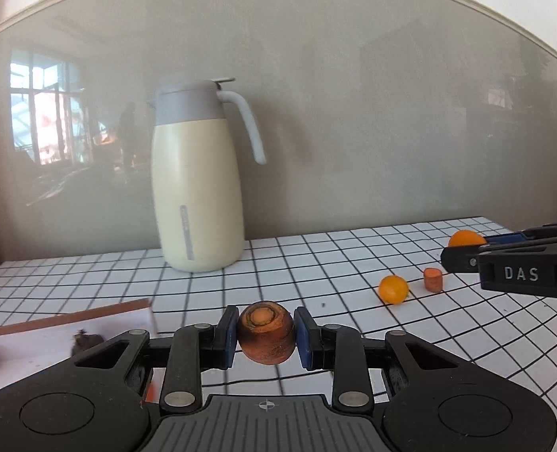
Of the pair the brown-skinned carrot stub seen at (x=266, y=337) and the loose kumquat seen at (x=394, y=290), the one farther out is the loose kumquat.
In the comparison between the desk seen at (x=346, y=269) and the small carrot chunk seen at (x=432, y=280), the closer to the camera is the small carrot chunk.
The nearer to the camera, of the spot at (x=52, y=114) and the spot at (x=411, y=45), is the spot at (x=52, y=114).
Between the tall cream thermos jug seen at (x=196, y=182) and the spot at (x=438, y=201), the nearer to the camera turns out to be the tall cream thermos jug seen at (x=196, y=182).
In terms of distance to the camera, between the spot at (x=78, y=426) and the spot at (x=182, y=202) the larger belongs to the spot at (x=182, y=202).
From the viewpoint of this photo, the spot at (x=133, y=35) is 40.9 centimetres away.
